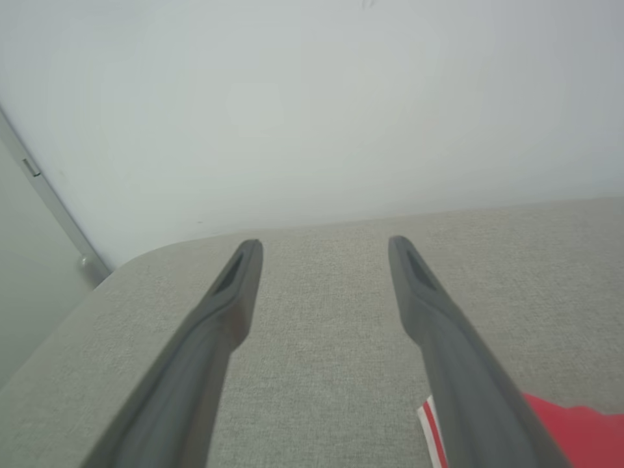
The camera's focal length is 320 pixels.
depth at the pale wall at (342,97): 489 mm
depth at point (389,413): 202 mm
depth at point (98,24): 486 mm
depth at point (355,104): 491 mm
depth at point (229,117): 536 mm
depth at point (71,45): 509 mm
